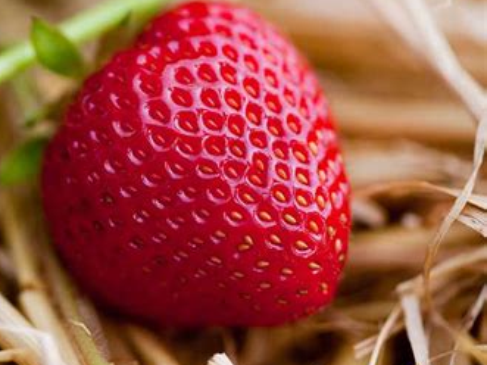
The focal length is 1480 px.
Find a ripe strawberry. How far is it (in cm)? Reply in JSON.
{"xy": [200, 177], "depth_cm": 15.2}
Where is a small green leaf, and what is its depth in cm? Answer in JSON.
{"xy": [56, 50], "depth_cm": 16.3}
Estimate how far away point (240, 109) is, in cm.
15.4
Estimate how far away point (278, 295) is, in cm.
15.5
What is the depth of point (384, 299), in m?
0.175
